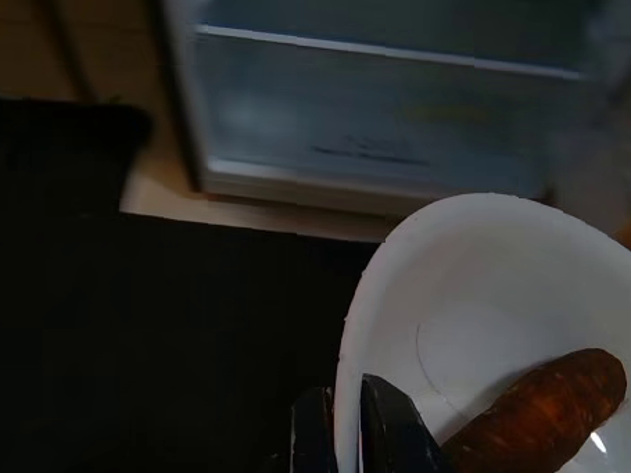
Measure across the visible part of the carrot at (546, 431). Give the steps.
True size ≈ 2.4 cm
Edges: (509, 387), (570, 459)
Size in the image = √((570 − 509)² + (459 − 387)²) = 94 px
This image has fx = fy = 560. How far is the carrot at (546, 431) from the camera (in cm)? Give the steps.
Depth = focal length × true size / size in the image = 560 × 2.4 / 94 = 14.3 cm
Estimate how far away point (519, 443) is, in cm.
13.2
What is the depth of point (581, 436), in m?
0.152
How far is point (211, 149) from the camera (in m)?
0.763
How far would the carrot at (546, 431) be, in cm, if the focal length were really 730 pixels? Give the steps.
Depth = focal length × true size / size in the image = 730 × 2.4 / 94 = 18.6 cm
